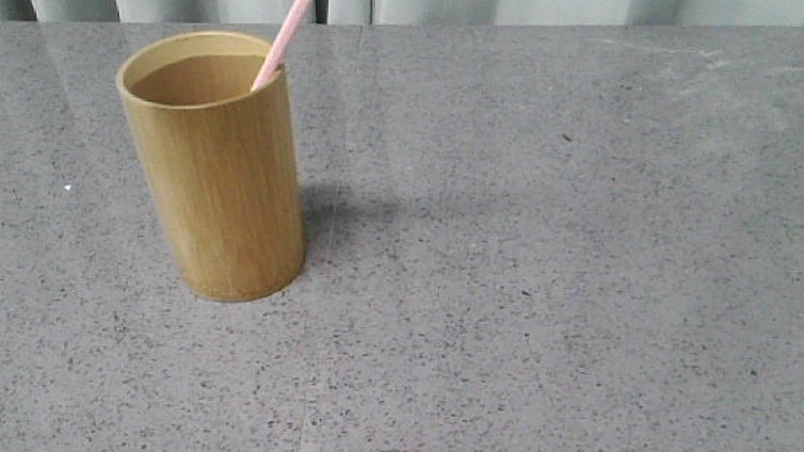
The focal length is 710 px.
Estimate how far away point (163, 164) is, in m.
0.36
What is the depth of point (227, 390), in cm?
38.0
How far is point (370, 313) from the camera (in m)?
0.42
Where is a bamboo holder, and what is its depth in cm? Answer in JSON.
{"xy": [215, 144], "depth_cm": 34.4}
